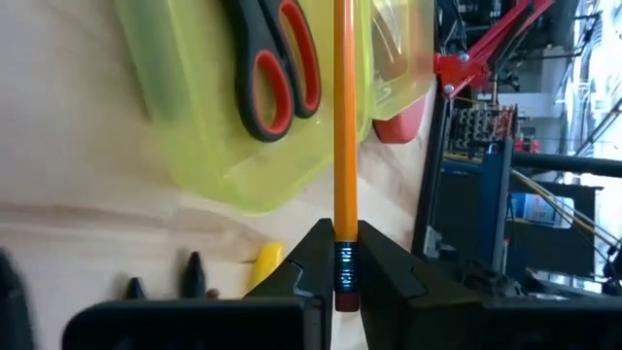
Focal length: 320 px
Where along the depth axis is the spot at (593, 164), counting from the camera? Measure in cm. around 78.6 cm
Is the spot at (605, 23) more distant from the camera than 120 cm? yes
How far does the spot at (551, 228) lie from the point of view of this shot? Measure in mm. around 1089 mm
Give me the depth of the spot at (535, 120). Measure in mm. around 3101 mm
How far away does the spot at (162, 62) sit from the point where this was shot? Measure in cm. around 9.6 cm
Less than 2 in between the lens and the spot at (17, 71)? no
